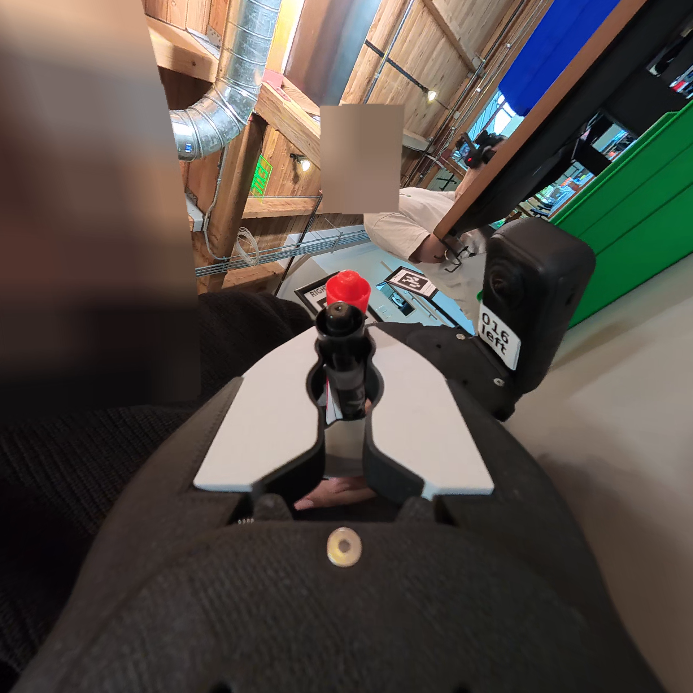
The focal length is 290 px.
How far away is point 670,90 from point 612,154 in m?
2.95

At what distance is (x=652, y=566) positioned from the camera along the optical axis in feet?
0.35

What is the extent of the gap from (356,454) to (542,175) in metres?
1.69

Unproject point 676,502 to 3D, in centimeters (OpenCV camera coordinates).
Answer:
(13.4, 6.3, 11.8)

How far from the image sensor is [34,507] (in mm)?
184

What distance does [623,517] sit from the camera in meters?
0.13

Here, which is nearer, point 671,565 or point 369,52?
point 671,565

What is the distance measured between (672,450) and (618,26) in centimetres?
69.6

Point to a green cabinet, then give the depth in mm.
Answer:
(637, 210), 268 mm

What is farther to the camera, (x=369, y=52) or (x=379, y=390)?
(x=369, y=52)

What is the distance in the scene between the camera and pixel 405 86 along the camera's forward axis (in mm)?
4008

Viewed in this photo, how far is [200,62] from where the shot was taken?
184.5 centimetres

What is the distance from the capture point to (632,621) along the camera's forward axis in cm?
9.9

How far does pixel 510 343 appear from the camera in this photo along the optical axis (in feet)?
0.54

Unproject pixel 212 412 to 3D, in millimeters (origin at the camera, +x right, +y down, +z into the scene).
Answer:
(-38, 19, 82)

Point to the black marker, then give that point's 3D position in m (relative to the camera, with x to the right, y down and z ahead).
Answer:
[339,326], at (-0.002, -0.007, 0.104)

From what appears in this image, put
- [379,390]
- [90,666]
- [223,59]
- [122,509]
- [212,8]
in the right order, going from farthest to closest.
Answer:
[212,8]
[223,59]
[379,390]
[122,509]
[90,666]

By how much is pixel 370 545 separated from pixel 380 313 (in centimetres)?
493.5

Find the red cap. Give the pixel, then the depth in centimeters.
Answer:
(347, 291), 11.5 centimeters

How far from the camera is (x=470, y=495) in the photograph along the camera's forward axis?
0.06 m
